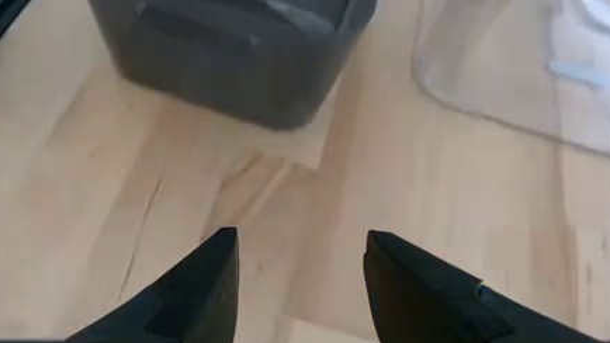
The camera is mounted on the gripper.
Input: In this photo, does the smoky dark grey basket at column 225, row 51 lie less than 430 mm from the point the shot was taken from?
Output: yes
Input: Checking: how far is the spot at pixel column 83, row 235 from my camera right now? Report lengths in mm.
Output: 202 mm
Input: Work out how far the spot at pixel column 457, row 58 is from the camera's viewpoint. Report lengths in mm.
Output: 309 mm
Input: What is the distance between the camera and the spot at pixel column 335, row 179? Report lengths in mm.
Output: 245 mm
